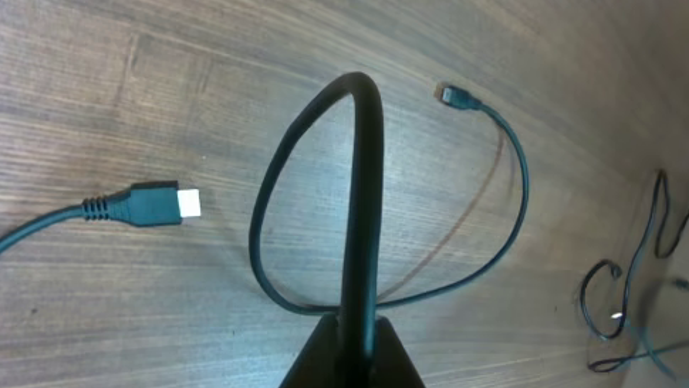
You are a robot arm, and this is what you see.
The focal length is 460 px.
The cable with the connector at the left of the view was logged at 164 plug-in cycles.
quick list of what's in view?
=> dark cables with connectors, black gripper part
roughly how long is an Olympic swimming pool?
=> 50 metres
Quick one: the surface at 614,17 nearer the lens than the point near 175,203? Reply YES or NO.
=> NO
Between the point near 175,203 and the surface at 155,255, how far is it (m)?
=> ~0.031 m
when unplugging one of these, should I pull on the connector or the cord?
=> connector
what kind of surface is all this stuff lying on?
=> wood-grain surface
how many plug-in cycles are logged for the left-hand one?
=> 164 cycles
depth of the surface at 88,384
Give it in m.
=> I'd estimate 0.256 m.
